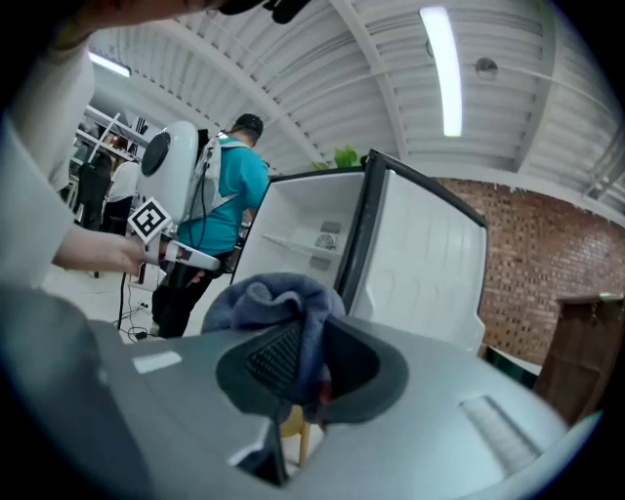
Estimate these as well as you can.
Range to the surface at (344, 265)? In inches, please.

Looks like 9.1in.

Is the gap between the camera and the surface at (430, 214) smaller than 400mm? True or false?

true

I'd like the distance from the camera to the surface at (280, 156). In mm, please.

It's roughly 2975mm from the lens.

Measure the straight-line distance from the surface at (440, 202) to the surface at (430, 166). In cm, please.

Roughly 211.0cm in a straight line.

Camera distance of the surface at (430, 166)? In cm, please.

158.5cm, roughly.

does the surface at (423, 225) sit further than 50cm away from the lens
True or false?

false

